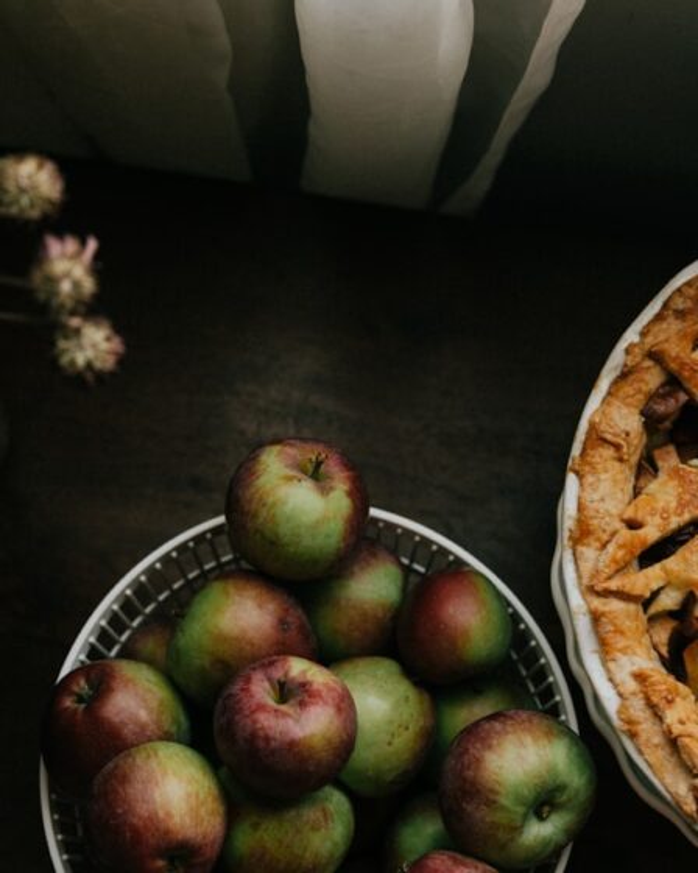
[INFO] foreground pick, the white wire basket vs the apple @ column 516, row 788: the apple
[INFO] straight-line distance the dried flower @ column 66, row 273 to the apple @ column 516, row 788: 312 mm
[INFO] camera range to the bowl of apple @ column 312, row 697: 902 mm
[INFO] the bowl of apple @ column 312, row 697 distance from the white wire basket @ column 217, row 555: 184 mm
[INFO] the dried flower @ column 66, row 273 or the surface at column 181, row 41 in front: the dried flower @ column 66, row 273
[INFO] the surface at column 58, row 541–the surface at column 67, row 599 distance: 34 mm
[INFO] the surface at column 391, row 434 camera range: 1144 mm
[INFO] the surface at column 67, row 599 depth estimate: 1116 mm
